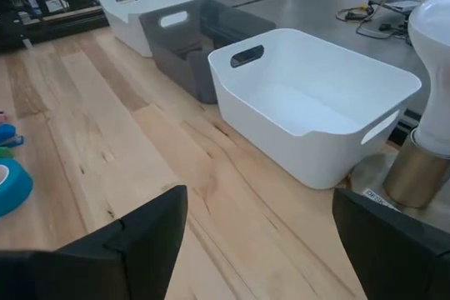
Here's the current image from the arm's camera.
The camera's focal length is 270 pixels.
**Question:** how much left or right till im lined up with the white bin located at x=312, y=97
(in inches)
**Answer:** 4 in right

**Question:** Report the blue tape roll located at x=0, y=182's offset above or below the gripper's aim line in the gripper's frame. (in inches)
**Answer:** 3 in down

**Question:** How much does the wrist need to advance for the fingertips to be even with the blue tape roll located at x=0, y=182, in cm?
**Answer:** 15 cm

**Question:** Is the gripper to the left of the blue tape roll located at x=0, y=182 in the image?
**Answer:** no

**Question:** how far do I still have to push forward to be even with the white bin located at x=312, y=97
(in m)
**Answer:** 0.29 m

